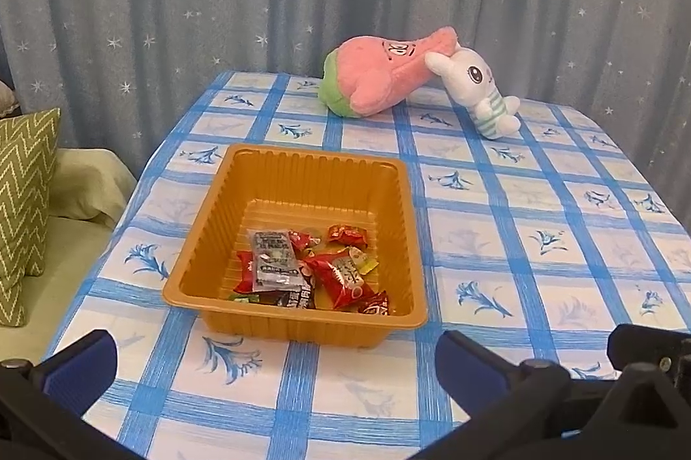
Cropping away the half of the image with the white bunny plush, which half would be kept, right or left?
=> Left
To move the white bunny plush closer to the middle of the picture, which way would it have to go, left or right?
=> Left
